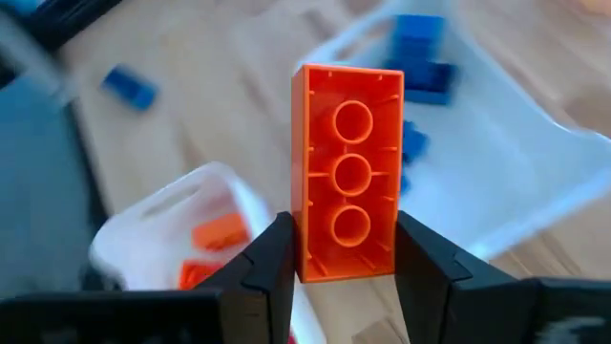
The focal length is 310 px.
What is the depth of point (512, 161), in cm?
26.5
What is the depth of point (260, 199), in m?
0.319
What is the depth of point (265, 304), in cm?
6.2
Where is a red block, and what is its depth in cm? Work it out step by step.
Location: (350, 169)
Edges: (347, 67), (347, 279)
Apparent span = 279 - 67 = 212 px
Real span ≈ 6.2 cm
Distance from the camera = focal length · real span / apparent span = 310 · 6.2 / 212 = 9.1 cm
